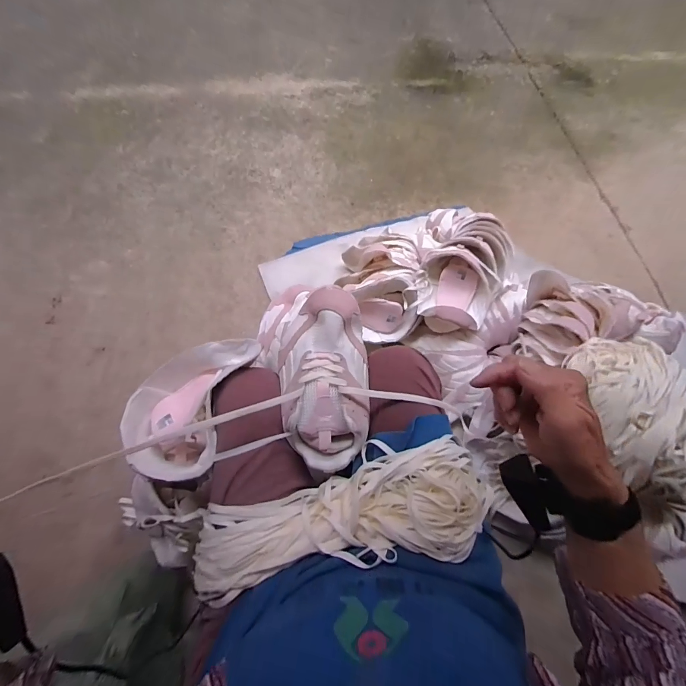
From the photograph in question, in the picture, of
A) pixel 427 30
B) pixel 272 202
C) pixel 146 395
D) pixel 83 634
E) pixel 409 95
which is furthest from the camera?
pixel 427 30

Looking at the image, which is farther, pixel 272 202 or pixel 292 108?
pixel 292 108

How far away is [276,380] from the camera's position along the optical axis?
500mm

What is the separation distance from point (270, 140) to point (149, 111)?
2.031 feet

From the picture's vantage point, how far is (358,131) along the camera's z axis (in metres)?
1.421

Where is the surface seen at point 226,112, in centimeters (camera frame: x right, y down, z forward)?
(-48.7, -96.4, 143.1)

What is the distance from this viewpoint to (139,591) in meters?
0.639

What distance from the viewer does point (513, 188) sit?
4.225 ft

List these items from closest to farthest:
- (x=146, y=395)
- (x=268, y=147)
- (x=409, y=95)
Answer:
1. (x=146, y=395)
2. (x=268, y=147)
3. (x=409, y=95)

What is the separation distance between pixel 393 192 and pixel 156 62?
129.1 cm

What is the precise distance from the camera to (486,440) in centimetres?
74.6

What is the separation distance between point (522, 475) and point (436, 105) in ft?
5.601

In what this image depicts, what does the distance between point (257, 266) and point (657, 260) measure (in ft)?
4.890

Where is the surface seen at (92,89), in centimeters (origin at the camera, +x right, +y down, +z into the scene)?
(-107.1, -108.4, 146.1)

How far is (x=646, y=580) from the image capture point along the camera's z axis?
269 mm

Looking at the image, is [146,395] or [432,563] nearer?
[432,563]

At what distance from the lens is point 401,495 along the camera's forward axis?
437 millimetres

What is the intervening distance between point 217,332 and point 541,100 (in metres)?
1.748

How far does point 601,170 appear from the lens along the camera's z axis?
4.482 ft

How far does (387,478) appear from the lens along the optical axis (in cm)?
44.2

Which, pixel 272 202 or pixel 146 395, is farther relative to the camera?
pixel 272 202

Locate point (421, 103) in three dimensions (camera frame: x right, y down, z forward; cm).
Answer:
(35.1, -107.4, 152.6)

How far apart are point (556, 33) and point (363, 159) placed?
5.138 ft
